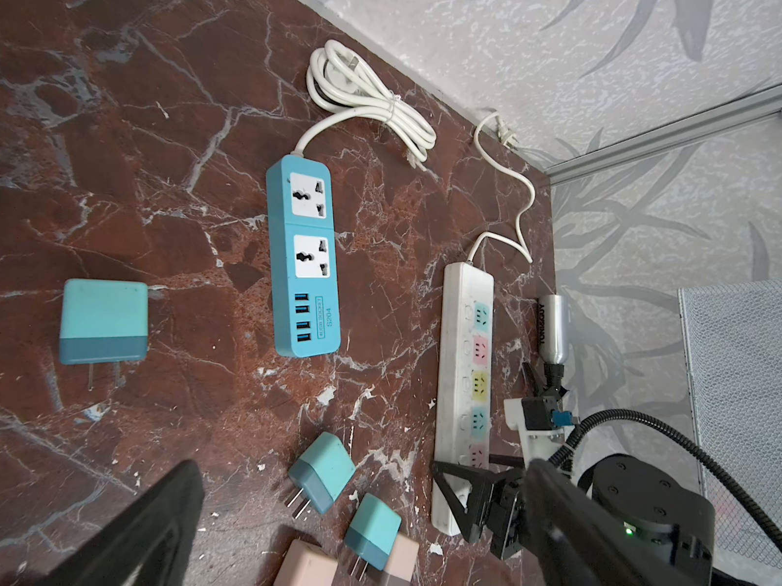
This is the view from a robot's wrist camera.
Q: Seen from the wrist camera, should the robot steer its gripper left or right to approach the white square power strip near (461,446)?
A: right
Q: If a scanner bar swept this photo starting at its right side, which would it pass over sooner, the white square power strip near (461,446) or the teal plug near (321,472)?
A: the white square power strip
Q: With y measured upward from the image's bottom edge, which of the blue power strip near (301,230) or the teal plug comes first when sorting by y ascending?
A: the teal plug
